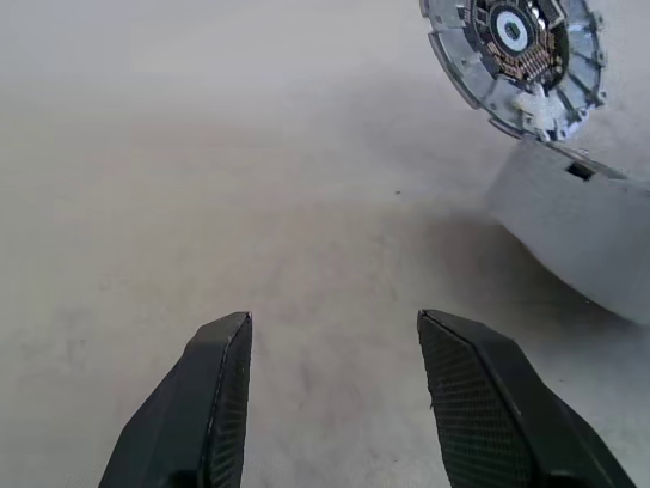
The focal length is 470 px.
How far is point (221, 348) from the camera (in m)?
0.078
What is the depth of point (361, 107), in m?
0.242
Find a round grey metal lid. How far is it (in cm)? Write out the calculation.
Pixel: (523, 58)
Endpoints: (443, 68), (602, 68)
Size in the image = 602 − 443 = 159 px
Physical size ≈ 5.5 cm
Depth = focal length × physical size ÷ size in the image = 470 × 5.5 ÷ 159 = 16.3 cm
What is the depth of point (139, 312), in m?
0.154
